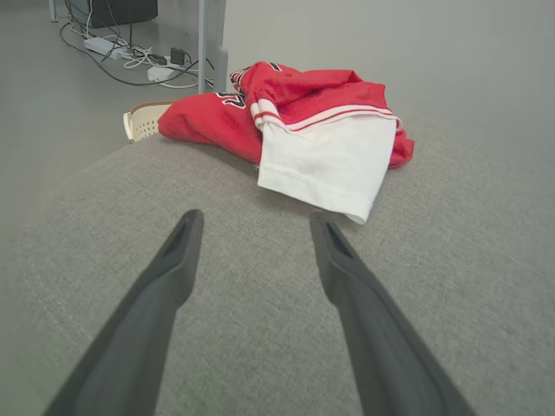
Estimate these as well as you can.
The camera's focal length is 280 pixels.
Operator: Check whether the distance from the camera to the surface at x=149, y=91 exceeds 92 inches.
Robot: No.
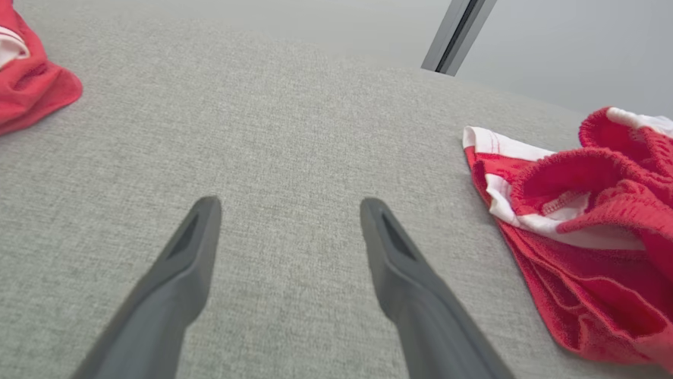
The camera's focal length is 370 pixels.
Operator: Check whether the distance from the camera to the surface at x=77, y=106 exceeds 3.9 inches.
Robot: Yes.
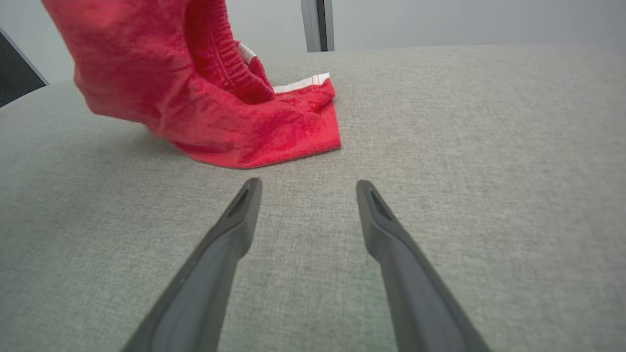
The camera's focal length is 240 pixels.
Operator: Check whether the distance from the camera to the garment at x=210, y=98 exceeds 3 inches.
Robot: Yes.
